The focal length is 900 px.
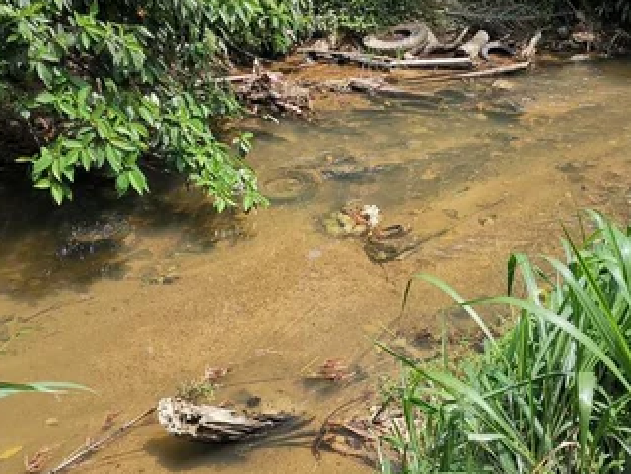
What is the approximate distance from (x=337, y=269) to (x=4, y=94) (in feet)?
5.95

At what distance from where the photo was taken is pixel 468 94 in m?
6.33

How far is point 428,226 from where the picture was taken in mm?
4622

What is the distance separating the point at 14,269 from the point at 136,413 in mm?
1353

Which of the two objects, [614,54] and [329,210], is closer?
[329,210]

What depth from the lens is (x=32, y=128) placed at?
4.97 metres

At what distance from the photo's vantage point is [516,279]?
395 centimetres

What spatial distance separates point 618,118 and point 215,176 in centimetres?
278

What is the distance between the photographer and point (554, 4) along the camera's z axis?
7.26m

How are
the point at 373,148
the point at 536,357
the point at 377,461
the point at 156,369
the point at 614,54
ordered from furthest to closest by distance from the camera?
the point at 614,54 > the point at 373,148 > the point at 156,369 > the point at 377,461 > the point at 536,357

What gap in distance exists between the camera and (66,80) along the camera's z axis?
4.26 meters

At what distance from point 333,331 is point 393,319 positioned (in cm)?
26

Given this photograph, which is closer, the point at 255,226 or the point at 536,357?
the point at 536,357

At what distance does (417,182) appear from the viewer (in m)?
5.10

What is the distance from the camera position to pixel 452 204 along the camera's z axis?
482 cm

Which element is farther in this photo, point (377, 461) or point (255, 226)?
point (255, 226)

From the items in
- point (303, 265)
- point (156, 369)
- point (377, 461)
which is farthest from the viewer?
point (303, 265)

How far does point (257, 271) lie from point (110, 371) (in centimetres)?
94

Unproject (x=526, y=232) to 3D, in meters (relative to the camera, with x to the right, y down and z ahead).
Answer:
(1.06, -0.03, 4.44)

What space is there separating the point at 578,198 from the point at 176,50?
2.28 meters

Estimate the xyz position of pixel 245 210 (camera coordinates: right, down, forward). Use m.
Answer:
(-0.35, -0.14, 4.62)

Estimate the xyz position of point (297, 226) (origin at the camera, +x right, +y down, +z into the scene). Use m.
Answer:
(-0.09, -0.06, 4.74)

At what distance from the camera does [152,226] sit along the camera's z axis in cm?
483
